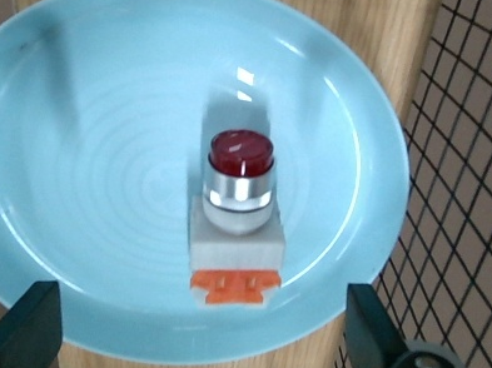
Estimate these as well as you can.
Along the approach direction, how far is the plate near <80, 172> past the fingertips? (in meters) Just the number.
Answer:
0.05
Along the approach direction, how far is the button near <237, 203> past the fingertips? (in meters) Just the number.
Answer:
0.02
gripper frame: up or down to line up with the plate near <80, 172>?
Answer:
up
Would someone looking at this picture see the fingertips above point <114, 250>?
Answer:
no
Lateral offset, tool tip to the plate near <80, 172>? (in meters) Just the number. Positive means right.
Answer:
-0.06
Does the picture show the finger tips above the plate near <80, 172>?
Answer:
no
